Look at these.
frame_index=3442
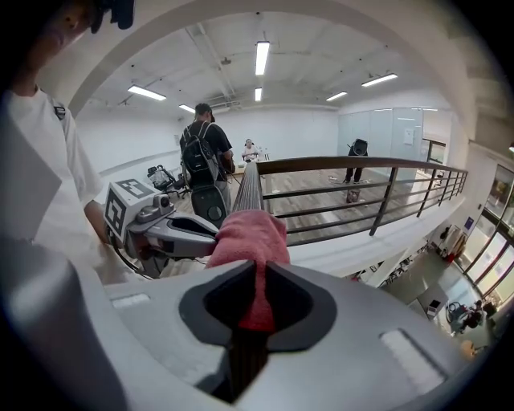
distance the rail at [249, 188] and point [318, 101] about 6.566 metres
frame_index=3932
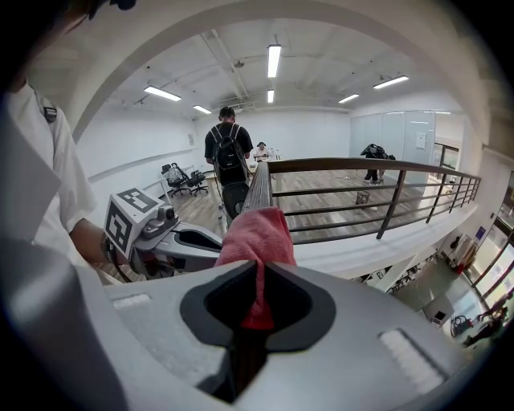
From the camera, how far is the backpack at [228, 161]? about 1.117 metres
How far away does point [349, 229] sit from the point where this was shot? about 1.442 metres
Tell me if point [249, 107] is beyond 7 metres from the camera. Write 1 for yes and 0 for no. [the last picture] 0
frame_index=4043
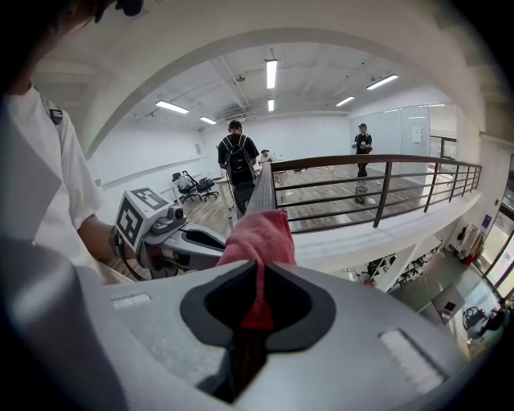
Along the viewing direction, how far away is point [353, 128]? about 4.437 metres
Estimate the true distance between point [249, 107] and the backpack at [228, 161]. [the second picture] about 4.911 metres
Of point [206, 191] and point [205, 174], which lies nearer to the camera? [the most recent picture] point [206, 191]
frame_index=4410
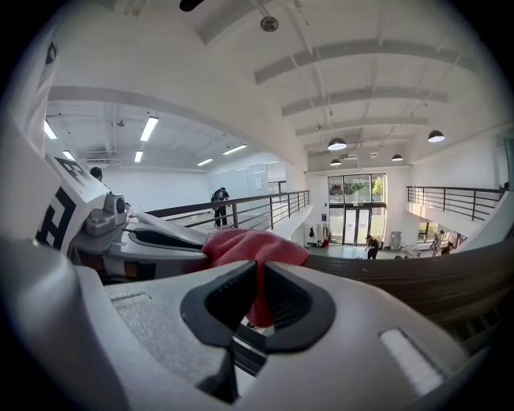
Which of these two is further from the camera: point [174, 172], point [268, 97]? point [174, 172]
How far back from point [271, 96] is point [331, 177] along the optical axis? about 3.525 metres
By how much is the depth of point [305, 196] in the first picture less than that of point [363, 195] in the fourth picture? 3.082 metres
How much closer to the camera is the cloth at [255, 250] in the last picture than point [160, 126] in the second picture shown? 2.922 metres
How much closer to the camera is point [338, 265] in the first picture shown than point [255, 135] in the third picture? 4.443 metres
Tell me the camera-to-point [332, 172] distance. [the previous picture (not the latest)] about 3.999 metres
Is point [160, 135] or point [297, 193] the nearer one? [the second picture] point [297, 193]
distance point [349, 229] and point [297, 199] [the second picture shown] about 1.070 metres
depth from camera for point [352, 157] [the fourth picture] about 4.739 metres
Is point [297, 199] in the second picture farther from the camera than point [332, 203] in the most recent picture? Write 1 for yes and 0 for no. 0
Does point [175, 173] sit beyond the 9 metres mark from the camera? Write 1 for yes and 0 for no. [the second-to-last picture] 0
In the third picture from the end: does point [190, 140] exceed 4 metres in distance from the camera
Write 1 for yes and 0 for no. 1
